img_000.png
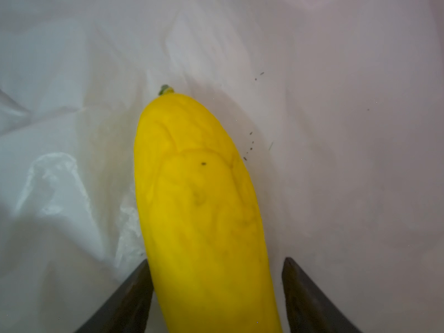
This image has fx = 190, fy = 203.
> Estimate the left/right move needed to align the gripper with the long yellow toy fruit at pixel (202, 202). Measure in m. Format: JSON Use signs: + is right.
{"right_m": -0.004}
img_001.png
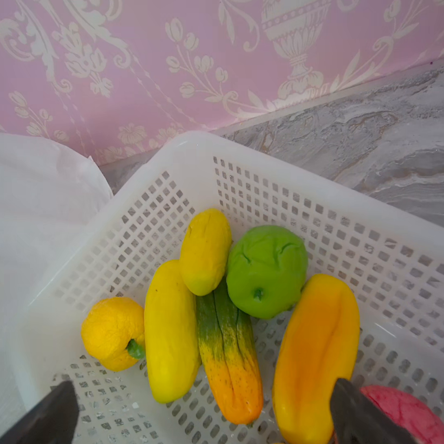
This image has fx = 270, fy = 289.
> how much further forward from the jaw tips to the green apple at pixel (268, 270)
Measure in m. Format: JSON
{"estimate_m": 0.120}
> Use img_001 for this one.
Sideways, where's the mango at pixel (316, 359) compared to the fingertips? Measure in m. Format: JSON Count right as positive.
{"right_m": 0.089}
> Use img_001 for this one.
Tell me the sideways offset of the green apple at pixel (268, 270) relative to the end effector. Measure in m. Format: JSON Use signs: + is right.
{"right_m": 0.055}
